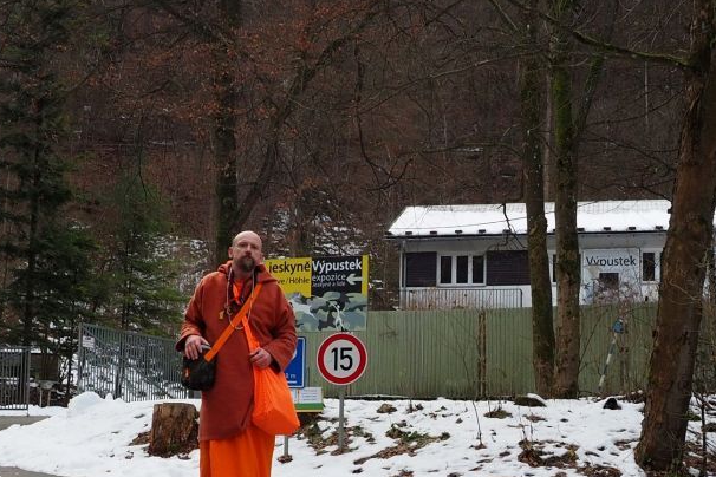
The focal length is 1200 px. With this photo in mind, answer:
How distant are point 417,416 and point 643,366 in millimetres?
10389

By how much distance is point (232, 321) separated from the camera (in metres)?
7.96

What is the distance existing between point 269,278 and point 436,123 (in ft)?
70.3

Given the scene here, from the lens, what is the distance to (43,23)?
28526 millimetres

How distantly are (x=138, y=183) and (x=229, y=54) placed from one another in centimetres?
1860

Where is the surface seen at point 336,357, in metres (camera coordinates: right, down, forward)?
(-0.24, 1.27, 12.70)

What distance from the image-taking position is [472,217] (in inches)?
1649

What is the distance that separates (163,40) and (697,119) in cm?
1266

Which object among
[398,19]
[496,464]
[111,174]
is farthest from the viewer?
[111,174]

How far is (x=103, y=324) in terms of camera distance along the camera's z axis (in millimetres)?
38695

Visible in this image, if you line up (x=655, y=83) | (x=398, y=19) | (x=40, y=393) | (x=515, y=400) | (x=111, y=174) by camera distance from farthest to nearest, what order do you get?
(x=111, y=174), (x=40, y=393), (x=655, y=83), (x=398, y=19), (x=515, y=400)

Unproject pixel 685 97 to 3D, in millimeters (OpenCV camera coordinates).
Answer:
(3387, -1433, 12766)

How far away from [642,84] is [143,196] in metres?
17.1

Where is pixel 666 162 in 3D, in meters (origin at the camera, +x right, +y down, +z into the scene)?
(5.32, -1.27, 21.13)

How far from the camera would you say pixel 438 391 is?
2841 centimetres

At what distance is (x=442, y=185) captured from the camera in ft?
133

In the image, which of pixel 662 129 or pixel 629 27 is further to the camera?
pixel 662 129

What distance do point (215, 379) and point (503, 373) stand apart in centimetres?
2044

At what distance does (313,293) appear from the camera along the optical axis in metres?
14.3

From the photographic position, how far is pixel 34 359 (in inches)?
1288

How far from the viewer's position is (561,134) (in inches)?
732

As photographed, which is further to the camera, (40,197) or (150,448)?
(40,197)

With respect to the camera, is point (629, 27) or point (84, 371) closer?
point (629, 27)
